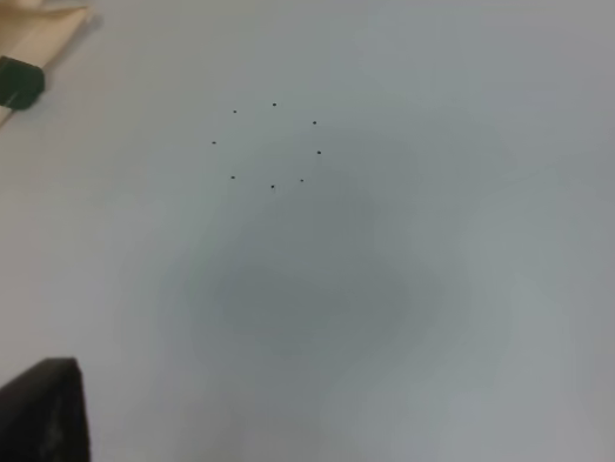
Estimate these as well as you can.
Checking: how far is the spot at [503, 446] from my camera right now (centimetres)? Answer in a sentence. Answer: The spot at [503, 446] has a depth from the camera of 37.3 centimeters.
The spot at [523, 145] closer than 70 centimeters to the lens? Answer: yep
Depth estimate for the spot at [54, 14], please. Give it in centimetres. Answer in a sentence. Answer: Seen from the camera, the spot at [54, 14] lies at a depth of 60.0 centimeters.
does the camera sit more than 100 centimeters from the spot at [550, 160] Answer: nope
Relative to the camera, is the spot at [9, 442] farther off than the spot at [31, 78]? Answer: nope
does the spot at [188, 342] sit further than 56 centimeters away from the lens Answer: nope
